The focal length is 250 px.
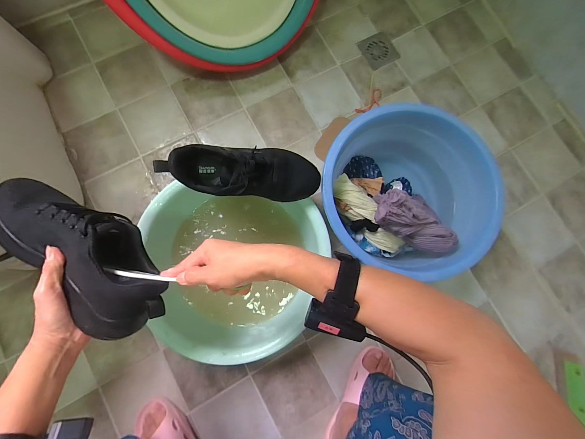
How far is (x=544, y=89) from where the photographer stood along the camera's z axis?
2.374 feet

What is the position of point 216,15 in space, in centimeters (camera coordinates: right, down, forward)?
(-21.4, -57.2, 70.1)

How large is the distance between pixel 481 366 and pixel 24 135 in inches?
34.13

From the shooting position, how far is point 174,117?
2.211 ft

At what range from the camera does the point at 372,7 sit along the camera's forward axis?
2.473 ft

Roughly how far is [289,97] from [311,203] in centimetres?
35.6

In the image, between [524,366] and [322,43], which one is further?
[322,43]

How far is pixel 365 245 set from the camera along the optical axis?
57.7cm

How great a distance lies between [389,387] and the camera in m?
0.409

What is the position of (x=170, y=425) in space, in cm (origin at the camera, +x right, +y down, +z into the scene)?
(-25.8, 43.5, 52.5)

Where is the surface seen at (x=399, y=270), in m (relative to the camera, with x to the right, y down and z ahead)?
(0.217, 0.103, 0.508)

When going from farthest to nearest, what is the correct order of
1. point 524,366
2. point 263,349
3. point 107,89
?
point 107,89
point 263,349
point 524,366

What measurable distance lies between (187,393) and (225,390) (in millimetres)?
85

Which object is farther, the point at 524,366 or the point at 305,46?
the point at 305,46

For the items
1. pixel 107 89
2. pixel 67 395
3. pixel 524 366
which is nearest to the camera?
pixel 524 366

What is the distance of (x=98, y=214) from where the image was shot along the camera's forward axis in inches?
13.41

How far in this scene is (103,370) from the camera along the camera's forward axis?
1.882ft

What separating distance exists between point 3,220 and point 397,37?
3.225 feet

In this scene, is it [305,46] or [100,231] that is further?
[305,46]

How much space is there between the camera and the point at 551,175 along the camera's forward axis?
0.690m

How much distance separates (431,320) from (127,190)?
71.2 centimetres

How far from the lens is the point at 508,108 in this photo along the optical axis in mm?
720

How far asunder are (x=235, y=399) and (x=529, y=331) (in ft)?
2.444
